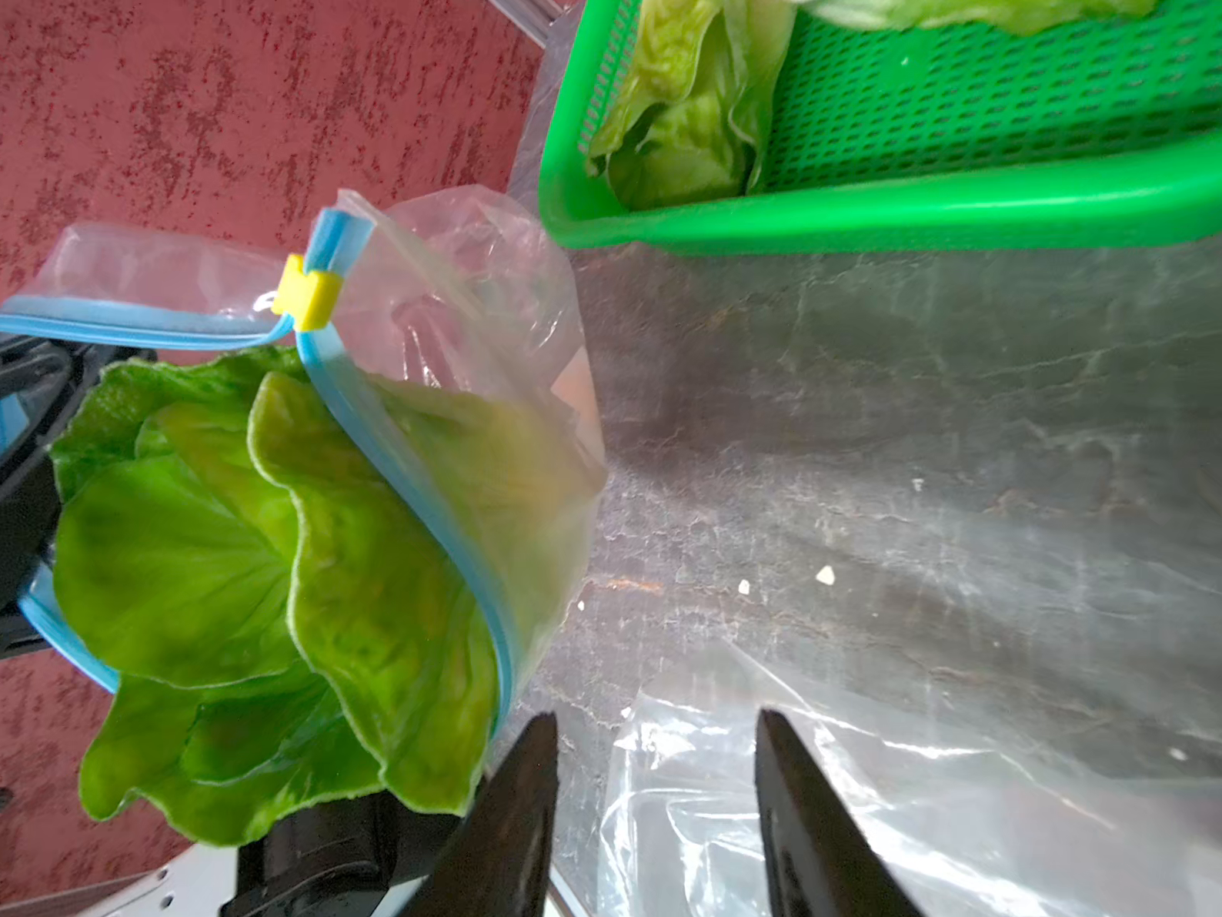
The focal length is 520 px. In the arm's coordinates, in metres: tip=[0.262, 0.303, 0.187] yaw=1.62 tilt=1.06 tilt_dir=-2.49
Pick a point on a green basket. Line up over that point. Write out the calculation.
Green basket: at (1120, 132)
Spot straight below the gripper: (957, 696)
Offset right in the picture ≈ 0.096 m
Offset up in the picture ≈ 0.198 m
Picture right, in the arm's axes = (cos(yaw), sin(yaw)) = (cos(1.62), sin(1.62)) = (-0.049, 0.999)
Picture up, in the arm's axes = (-sin(yaw), cos(yaw)) = (-0.999, -0.049)
Move = offset right × picture right + offset up × picture up = 0.096 × (-0.049, 0.999) + 0.198 × (-0.999, -0.049) = (-0.203, 0.086) m
Goal = tip + move = (0.262, 0.303) + (-0.203, 0.086) = (0.059, 0.389) m
Distance to move = √((-0.203)² + 0.086²) = 0.220 m
Lined up already (within 0.02 m)? 0.220 ≥ 0.02, so no
